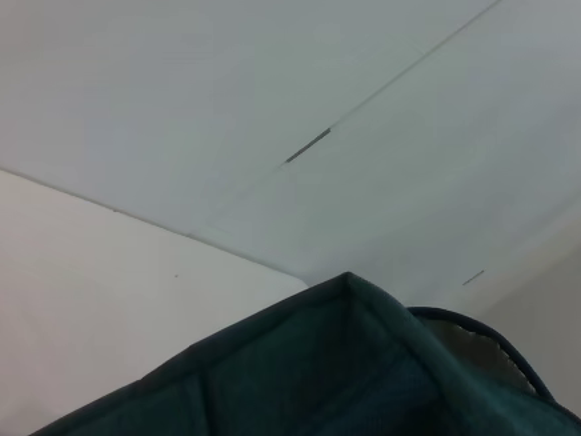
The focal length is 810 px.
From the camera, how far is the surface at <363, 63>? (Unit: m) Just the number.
0.560
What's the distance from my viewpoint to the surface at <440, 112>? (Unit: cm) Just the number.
68.7
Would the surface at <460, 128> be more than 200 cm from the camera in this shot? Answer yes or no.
No.
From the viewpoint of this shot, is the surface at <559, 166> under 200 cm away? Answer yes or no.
Yes.
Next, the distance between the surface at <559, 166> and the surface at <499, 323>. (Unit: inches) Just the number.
22.9
